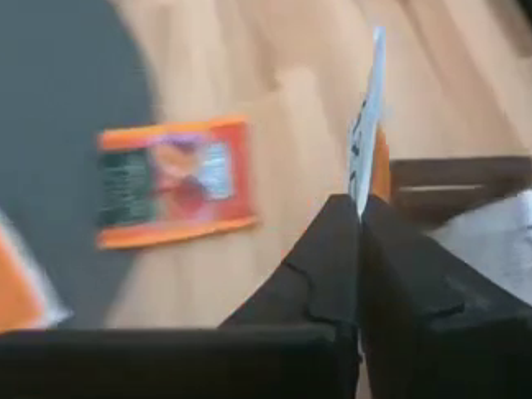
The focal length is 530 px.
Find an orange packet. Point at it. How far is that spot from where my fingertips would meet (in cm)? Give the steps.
Where the fingertips would meet: pixel (353, 218), depth ≈ 10.9 cm
Orange packet: pixel (178, 184), depth ≈ 27.1 cm
Forward = object depth - fingertip depth = 27.1 - 10.9 = 16.2 cm
Right of the fingertips ≈ -7.3 cm
Down from the fingertips ≈ 1.0 cm
Total distance = √(forward² + right² + down²) = √(16.2² + (-7.3)² + 1.0²) = 17.8 cm
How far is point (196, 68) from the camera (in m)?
0.313
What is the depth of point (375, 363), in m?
0.085
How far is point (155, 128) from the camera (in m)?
0.288
